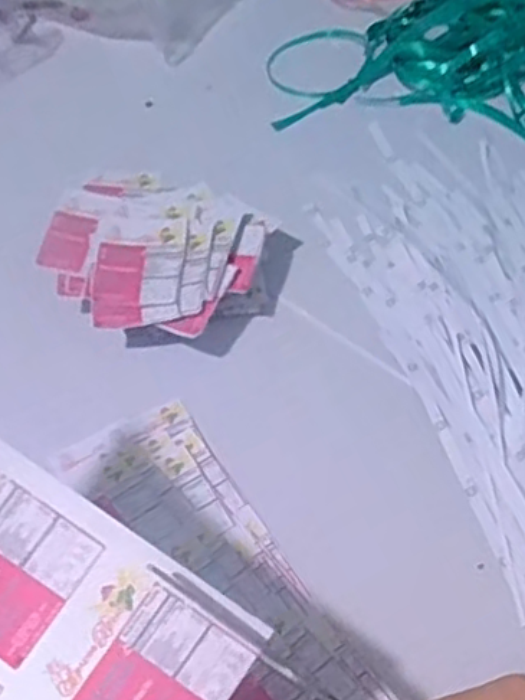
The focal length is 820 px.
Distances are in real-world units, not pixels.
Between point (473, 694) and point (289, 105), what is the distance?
55.0 cm

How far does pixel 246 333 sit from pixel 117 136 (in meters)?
0.249

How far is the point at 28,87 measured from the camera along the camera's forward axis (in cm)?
78.5

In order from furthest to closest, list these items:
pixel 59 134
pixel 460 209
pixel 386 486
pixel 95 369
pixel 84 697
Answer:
pixel 59 134, pixel 460 209, pixel 95 369, pixel 386 486, pixel 84 697

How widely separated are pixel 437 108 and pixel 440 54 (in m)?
0.062

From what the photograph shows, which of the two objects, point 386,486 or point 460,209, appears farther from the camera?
point 460,209

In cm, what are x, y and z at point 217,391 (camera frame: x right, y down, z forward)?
(-3.1, 3.0, 57.3)

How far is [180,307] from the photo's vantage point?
560 millimetres

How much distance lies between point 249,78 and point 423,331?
315 mm

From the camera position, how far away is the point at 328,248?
63.7 centimetres

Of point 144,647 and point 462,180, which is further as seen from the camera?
point 462,180

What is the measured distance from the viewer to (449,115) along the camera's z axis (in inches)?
28.46

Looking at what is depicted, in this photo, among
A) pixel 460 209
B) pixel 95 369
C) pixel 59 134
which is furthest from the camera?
pixel 59 134

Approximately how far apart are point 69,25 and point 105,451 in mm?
460

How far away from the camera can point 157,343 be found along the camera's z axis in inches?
23.49

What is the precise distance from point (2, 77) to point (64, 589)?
598 mm

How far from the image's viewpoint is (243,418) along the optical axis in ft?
1.848

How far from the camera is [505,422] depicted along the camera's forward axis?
1.720 ft

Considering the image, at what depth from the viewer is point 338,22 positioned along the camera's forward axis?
804 mm

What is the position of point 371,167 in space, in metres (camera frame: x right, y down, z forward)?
(0.088, -0.142, 0.688)

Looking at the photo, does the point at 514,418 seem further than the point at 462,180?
No

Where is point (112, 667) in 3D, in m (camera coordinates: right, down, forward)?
(-0.058, 0.122, 0.305)

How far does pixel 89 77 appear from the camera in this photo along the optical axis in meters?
0.783
